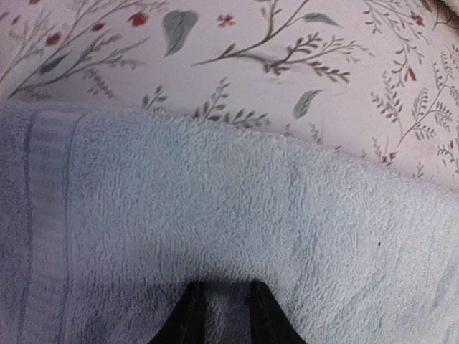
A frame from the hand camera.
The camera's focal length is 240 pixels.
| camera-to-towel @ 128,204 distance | 88 millimetres |
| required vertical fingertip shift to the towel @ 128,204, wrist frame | up by 37 millimetres |
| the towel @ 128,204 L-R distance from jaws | left by 38 millimetres |
